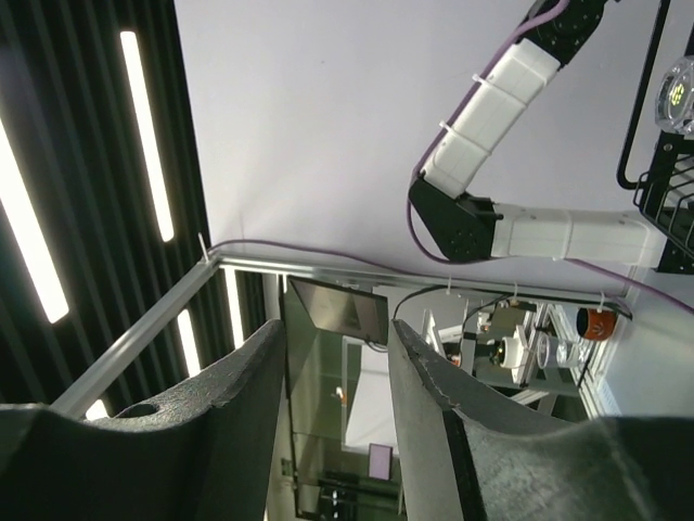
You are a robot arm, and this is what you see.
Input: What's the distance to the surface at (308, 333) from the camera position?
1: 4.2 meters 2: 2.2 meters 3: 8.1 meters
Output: 1
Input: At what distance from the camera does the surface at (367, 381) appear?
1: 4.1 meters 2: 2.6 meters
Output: 1
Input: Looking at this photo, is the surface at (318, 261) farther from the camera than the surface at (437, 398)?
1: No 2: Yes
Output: 2
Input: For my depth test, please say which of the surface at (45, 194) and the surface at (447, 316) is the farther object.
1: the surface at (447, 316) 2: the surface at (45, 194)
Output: 2
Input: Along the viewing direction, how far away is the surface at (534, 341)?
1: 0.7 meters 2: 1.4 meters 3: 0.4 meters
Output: 2
